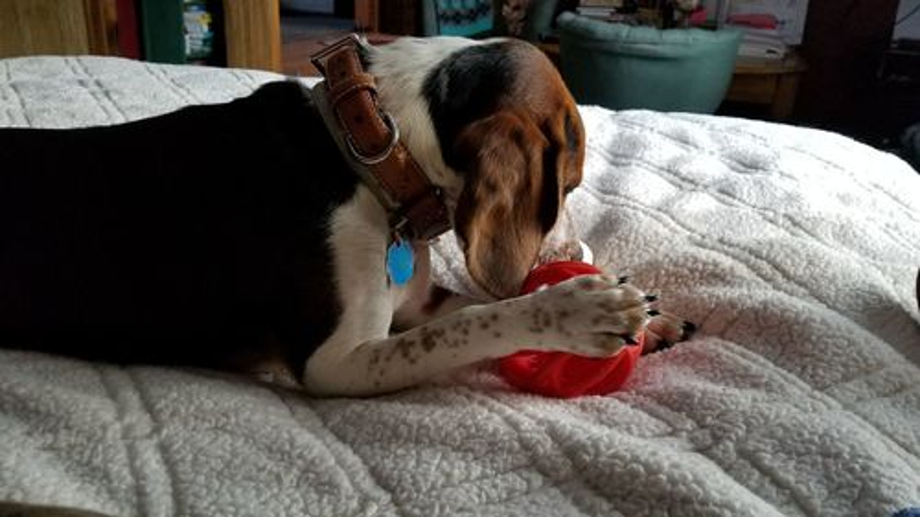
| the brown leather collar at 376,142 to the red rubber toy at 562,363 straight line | 23 cm |
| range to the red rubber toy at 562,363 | 104 cm |
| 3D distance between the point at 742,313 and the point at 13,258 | 59 cm |
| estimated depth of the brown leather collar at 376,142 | 106 cm |
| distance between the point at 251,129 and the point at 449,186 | 18 cm |
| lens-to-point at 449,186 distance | 109 cm |
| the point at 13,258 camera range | 107 cm |
